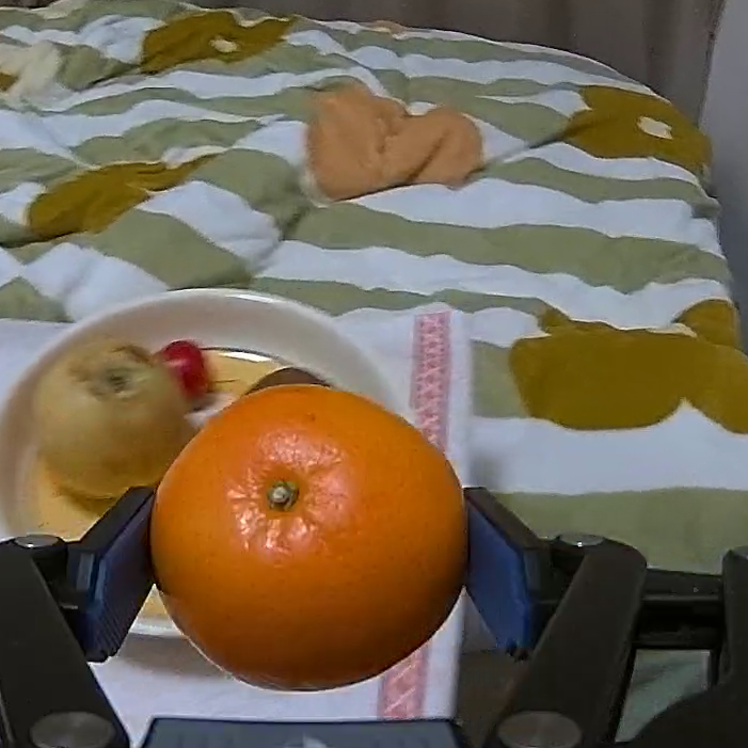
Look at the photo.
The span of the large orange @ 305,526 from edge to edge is 2 in.
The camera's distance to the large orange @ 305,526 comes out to 4 in.
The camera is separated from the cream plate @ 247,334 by 17 in.
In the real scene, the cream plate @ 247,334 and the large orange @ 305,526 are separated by 12 in, point to point.
